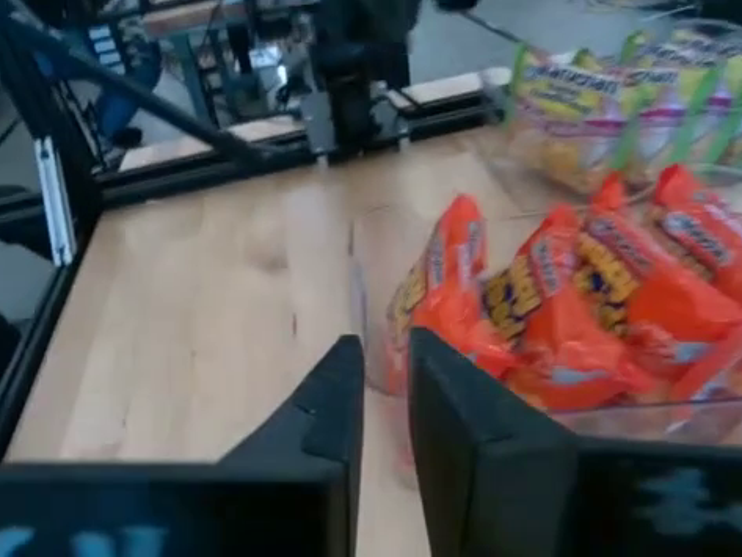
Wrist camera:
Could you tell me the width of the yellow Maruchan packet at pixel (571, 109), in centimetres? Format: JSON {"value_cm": 11.0}
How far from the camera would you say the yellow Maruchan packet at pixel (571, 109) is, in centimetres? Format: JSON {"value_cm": 45.9}
